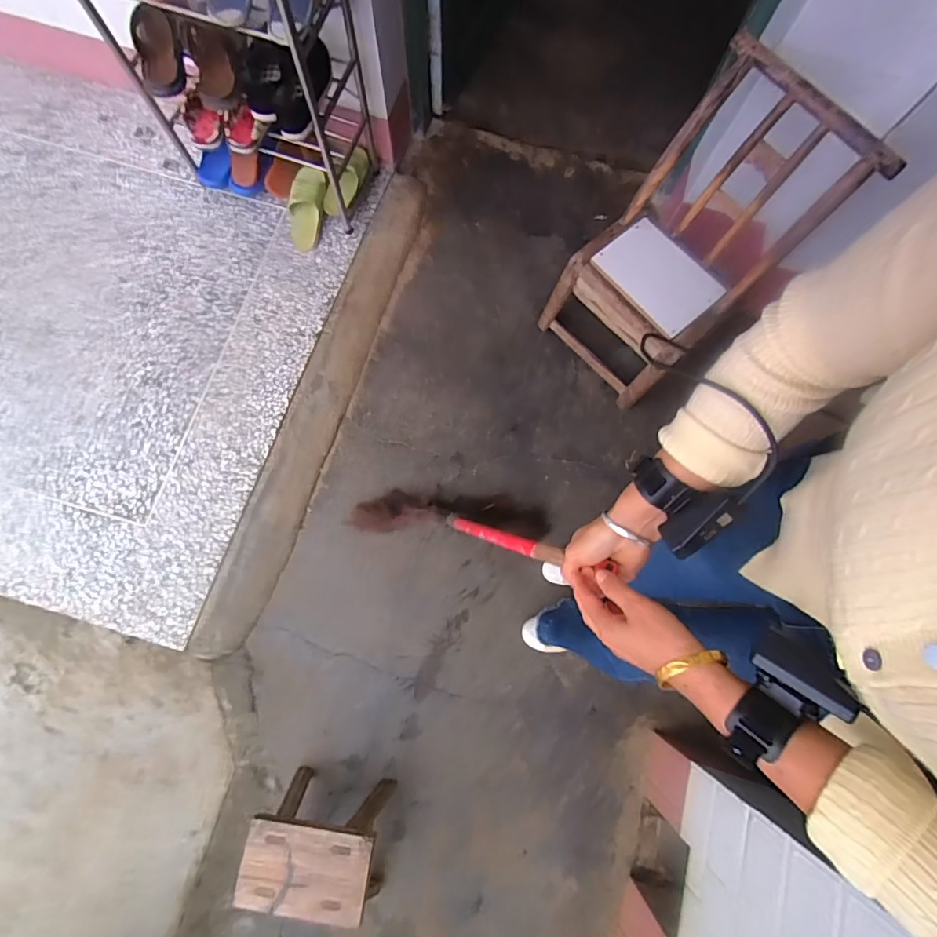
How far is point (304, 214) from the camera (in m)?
1.333
